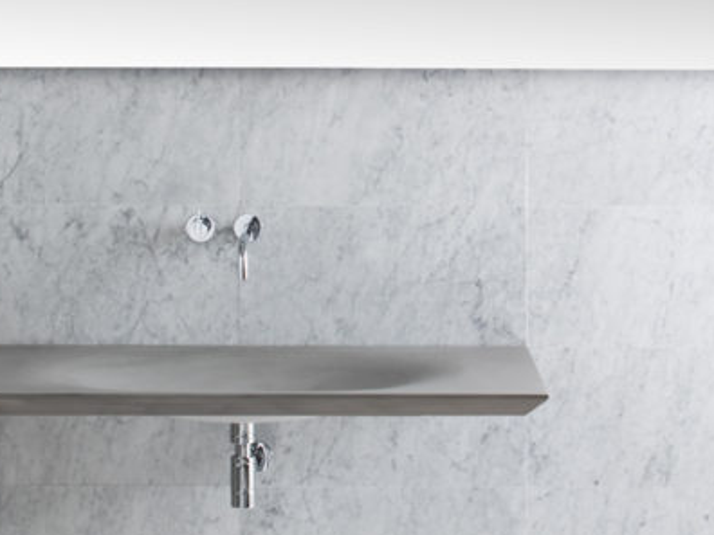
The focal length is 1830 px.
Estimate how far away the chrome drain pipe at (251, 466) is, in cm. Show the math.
Edge pixels: (248, 422), (248, 510)
Actual span ≈ 17.6 cm
Span in pixels = 510 - 422 = 88 px
Distance = focal length * actual span / span in pixels = 1830 * 17.6 / 88 = 366.0 cm
